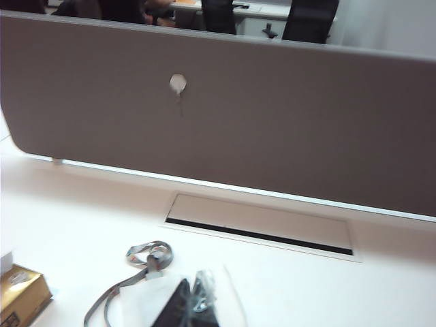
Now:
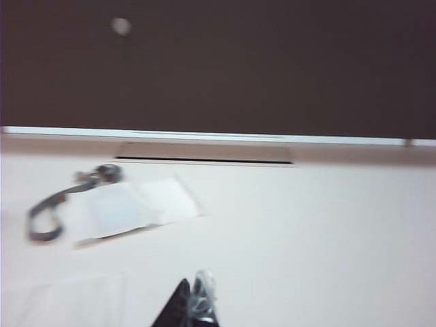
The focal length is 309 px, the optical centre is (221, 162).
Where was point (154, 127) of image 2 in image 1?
[207, 178]
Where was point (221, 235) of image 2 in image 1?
out of view
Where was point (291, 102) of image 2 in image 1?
[363, 176]
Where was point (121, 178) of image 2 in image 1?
[170, 262]
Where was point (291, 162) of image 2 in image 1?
[352, 251]
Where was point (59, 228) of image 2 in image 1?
out of view
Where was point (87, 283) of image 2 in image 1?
out of view
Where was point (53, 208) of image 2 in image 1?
[104, 308]
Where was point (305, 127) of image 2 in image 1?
[373, 201]
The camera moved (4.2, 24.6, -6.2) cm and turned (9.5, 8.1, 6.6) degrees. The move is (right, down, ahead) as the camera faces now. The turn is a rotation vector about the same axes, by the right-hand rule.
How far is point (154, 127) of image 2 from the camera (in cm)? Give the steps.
Same point in image 1: (207, 178)
Lens distortion: small
With the camera's turn undone = (207, 178) rotated by (-9.5, -8.1, -6.6) degrees = (167, 235)
Parallax in y = 235 − 127 = 108 px
Pixels from centre = 235 − 162 = 73 px
Depth = (focal length × move down − pixels from centre × move ahead) ÷ parallax = (309 × 24.6 − 73 × (-6.2)) ÷ 108 = (7601.4 − (-452.6)) ÷ 108 = 8054 ÷ 108 = 74.6 cm
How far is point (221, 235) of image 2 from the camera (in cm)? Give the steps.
Same point in image 1: out of view, so can't triangulate
Depth ≈ 41.8 cm
